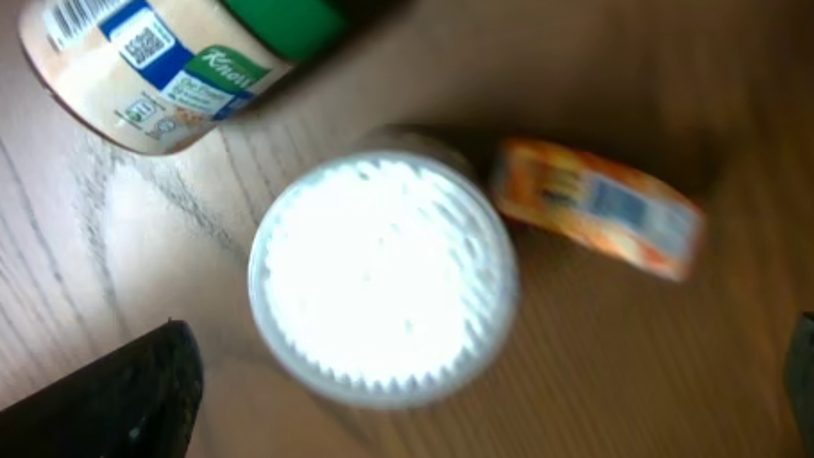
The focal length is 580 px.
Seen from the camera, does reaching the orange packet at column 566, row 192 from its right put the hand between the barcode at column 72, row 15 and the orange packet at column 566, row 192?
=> no
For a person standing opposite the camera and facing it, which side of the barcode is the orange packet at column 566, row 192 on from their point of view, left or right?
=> left
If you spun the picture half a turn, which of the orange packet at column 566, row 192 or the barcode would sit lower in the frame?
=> the barcode
